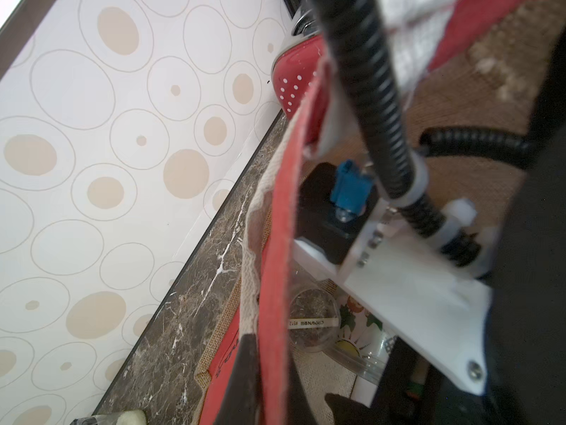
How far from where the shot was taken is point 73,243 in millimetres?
399

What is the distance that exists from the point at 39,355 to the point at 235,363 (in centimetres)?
59.8

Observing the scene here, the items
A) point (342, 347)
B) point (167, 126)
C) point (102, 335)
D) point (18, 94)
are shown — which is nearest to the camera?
point (342, 347)

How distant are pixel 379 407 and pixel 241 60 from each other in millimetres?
581

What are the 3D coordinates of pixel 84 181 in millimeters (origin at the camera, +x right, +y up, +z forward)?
(-347, 51, 384)

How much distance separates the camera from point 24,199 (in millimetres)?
336

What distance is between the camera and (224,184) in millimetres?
584

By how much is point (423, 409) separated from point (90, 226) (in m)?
0.522

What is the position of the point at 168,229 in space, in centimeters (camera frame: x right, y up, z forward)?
(-26.1, -3.6, 51.8)

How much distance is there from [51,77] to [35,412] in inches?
23.48

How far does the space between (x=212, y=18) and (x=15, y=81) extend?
33.0cm

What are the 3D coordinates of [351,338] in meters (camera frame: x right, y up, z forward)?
(0.064, -0.112, 0.233)

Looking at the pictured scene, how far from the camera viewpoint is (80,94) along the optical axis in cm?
34.4

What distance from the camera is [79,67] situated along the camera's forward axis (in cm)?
33.4

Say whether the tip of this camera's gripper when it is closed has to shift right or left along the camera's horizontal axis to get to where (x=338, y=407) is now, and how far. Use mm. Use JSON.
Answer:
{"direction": "right", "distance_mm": 38}

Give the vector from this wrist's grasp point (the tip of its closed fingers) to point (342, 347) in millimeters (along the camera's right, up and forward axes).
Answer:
(64, -71, 138)

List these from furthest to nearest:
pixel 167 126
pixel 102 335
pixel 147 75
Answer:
pixel 102 335 → pixel 167 126 → pixel 147 75

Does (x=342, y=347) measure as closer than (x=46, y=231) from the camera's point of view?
Yes

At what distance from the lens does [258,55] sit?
53.7 cm

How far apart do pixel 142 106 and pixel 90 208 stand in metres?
0.198

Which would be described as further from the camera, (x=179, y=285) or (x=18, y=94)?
(x=179, y=285)

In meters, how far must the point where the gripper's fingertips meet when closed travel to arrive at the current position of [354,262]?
0.048

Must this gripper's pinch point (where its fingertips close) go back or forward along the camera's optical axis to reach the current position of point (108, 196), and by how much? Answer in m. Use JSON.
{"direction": "forward", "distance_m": 0.322}

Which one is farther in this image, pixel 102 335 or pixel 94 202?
pixel 102 335

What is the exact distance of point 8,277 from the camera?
1.145ft

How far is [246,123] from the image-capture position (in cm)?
57.2

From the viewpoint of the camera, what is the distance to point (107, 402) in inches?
18.93
